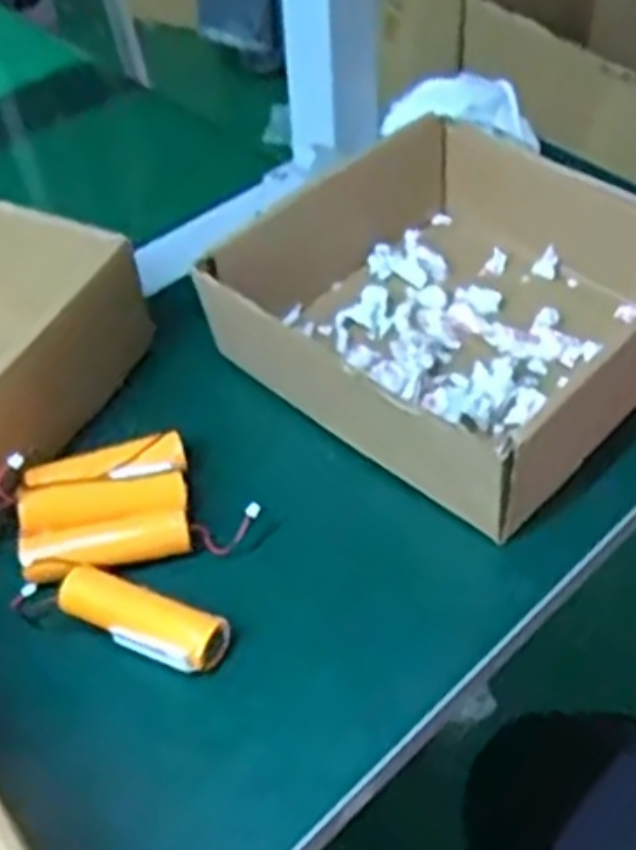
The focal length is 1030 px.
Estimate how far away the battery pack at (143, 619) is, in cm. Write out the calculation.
Edges: (58, 587), (226, 653)
Actual span ~ 7.6 cm
Span in the image = sqrt((226 - 58)**2 + (653 - 587)**2) = 180 px
Depth = focal length * actual span / span in the image = 1030 * 7.6 / 180 = 43.5 cm
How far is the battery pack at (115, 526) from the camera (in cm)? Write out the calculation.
Edges: (17, 539), (187, 508)
Actual span ~ 7.7 cm
Span in the image = sqrt((187 - 17)**2 + (539 - 508)**2) = 173 px
Depth = focal length * actual span / span in the image = 1030 * 7.7 / 173 = 45.8 cm
